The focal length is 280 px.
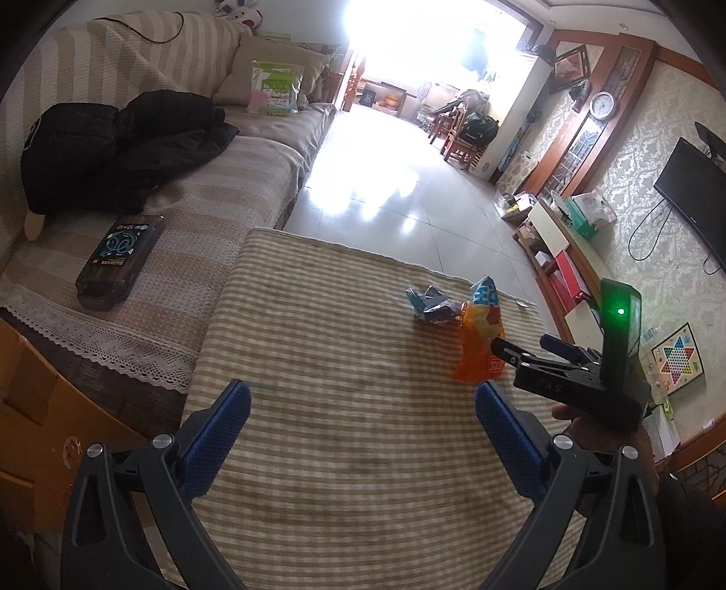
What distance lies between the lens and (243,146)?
0.67 meters

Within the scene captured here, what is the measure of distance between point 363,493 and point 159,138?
0.72 m

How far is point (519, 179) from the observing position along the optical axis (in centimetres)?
233.9

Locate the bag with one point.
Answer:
[479,341]

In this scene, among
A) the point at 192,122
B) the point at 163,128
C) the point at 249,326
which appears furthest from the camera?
the point at 192,122

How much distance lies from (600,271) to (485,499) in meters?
1.56

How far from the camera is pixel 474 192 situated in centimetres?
227.3

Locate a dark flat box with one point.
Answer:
(121, 259)

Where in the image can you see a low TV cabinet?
(563, 255)

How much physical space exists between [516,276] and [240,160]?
1.55 metres

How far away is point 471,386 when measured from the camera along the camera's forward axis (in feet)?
1.04

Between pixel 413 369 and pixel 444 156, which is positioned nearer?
pixel 413 369

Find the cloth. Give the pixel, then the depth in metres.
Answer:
[327, 345], 0.291 metres

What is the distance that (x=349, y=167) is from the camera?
171.2cm

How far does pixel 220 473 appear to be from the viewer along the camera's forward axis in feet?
0.56

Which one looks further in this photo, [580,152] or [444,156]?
[444,156]

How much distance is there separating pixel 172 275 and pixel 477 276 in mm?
1331

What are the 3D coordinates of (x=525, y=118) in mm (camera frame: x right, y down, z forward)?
(1715, -1894, 2150)

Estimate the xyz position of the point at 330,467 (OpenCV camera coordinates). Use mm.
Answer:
(-28, 150, 209)

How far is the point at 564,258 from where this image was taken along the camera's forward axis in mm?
1326

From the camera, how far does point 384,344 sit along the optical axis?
0.32 m
